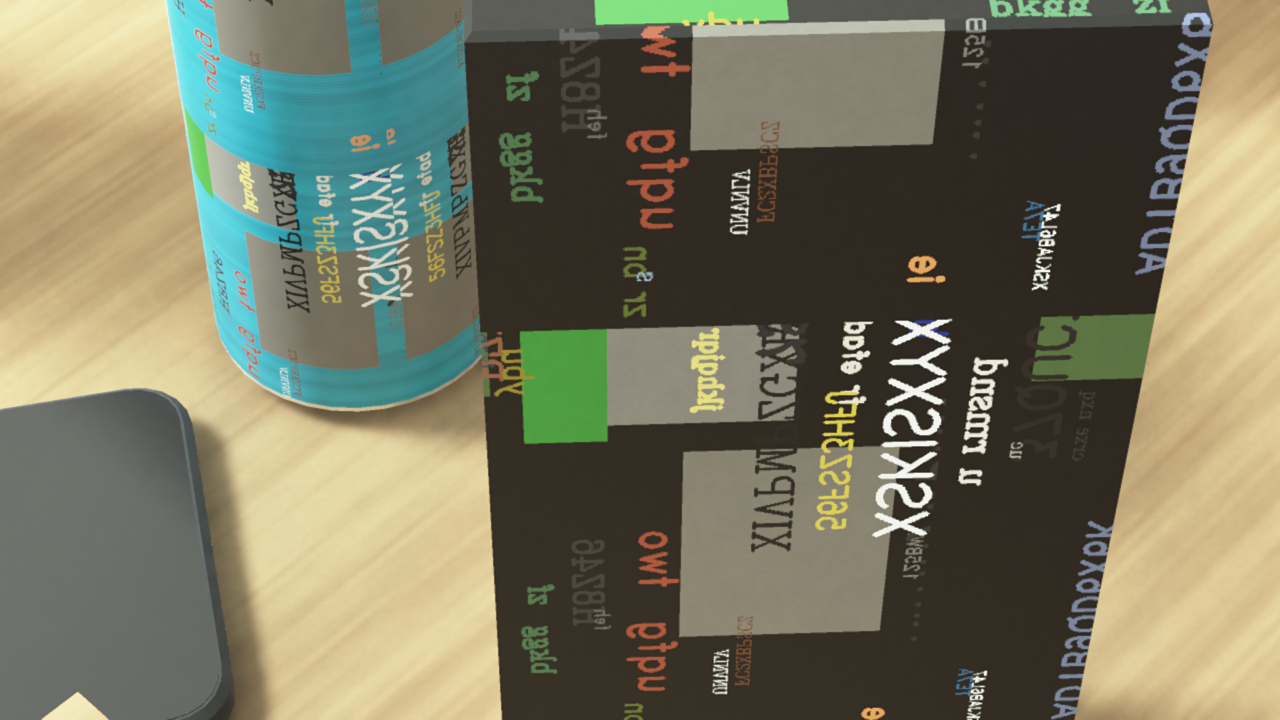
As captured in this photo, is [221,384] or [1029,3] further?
[221,384]

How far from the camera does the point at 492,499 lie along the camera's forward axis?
1.114 ft

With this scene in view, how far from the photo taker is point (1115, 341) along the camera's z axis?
323 millimetres

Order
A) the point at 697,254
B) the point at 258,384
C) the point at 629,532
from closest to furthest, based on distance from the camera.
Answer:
the point at 697,254 → the point at 629,532 → the point at 258,384

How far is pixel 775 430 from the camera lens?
0.33 m

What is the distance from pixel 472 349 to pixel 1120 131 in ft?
0.78

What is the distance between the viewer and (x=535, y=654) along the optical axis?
0.36 metres

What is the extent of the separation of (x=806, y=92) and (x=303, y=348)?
22.9cm

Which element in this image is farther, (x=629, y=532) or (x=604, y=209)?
(x=629, y=532)

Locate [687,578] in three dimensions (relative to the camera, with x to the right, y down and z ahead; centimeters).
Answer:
(0.6, 2.6, 35.2)

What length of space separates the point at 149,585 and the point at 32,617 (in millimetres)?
20

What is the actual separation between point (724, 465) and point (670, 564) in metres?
0.02

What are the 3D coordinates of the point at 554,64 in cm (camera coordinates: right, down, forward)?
(-0.8, -2.9, 28.9)

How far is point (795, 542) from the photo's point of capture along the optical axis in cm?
34.8

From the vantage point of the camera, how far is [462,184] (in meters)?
0.49

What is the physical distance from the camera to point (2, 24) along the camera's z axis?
0.59 m

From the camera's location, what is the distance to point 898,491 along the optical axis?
0.34 m

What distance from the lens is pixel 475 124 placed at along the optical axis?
0.29 meters

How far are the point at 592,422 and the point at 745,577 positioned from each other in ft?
0.11

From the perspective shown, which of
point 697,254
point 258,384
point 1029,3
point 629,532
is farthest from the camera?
point 258,384

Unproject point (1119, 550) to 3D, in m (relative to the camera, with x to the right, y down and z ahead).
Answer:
(0.083, 0.033, 0.504)

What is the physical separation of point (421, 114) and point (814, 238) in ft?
0.57
